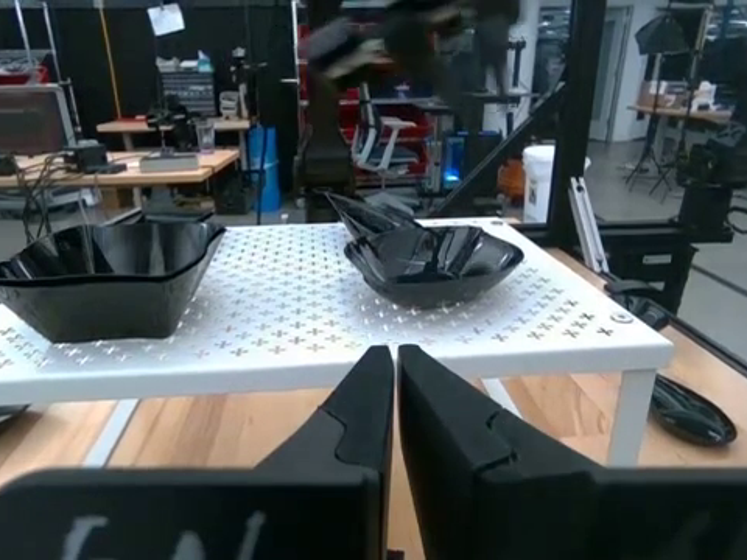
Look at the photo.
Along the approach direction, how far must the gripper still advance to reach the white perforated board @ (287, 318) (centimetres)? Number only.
12.6
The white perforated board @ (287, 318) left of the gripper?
yes
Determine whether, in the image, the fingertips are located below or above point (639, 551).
above
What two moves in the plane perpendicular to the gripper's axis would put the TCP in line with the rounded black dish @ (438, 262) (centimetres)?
right by 3.8, down by 2.9
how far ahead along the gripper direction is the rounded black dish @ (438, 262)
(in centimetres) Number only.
17.3
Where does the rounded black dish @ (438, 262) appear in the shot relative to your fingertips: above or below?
above
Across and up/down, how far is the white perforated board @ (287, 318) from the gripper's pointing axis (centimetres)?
left by 4.1, down by 4.3
